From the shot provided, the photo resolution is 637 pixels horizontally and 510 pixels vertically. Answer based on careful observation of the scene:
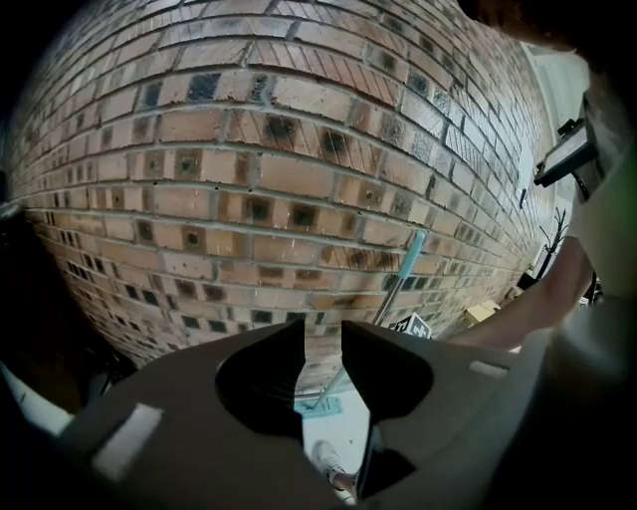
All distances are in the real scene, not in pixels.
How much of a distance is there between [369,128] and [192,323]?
0.57 meters

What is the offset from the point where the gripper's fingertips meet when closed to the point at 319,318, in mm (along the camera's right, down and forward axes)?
(-9, 119, 256)

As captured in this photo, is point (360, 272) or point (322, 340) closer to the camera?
point (360, 272)

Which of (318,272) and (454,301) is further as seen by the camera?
(454,301)

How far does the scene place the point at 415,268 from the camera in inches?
13.98

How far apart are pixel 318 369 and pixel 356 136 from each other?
2.482 ft

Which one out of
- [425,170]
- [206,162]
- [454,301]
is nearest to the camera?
[206,162]

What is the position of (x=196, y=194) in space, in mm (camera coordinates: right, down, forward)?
(-192, -87, 186)

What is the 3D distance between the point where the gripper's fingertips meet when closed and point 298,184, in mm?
190

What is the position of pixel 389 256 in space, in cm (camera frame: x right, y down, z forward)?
(15.4, 1.2, 31.6)

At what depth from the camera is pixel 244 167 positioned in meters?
0.19

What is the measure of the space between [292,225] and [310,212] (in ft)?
0.12

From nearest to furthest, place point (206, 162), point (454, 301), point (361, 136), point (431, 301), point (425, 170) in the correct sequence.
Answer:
point (206, 162) < point (361, 136) < point (425, 170) < point (431, 301) < point (454, 301)

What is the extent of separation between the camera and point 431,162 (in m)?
0.23

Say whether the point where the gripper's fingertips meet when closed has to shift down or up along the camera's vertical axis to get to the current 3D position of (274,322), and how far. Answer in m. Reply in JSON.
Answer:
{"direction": "down", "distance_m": 0.124}

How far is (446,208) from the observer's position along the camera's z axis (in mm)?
288

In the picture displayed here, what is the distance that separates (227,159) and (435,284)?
2.017 ft

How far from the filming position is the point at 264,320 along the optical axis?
13.10 inches

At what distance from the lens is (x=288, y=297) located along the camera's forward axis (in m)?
0.31

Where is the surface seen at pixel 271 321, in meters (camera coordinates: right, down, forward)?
(-0.121, 0.173, 0.339)

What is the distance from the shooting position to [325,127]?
0.594 ft

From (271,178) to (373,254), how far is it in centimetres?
23.8

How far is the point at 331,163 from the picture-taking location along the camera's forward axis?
208mm

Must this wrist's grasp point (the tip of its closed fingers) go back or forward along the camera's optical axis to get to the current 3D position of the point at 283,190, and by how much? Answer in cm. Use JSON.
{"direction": "forward", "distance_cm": 10.4}

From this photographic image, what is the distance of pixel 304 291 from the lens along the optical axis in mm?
312

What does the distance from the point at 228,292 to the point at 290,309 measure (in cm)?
14.1

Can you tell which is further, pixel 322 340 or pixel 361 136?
pixel 322 340
